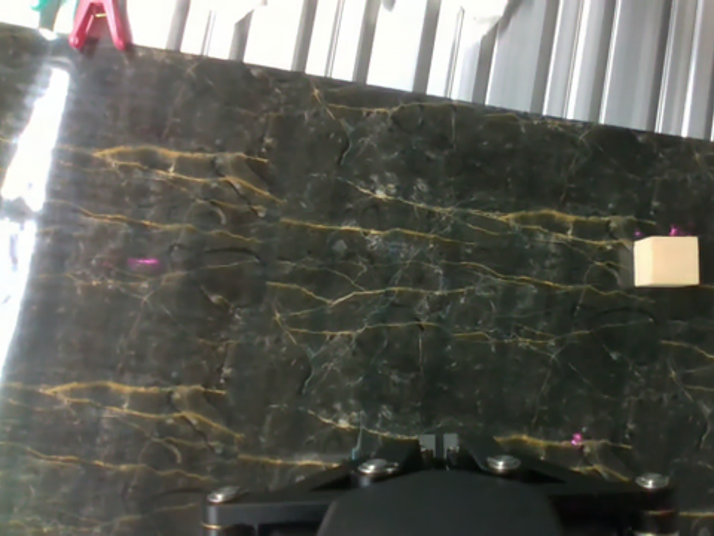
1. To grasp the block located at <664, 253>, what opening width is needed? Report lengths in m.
0.039m
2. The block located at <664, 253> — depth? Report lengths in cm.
42.1cm
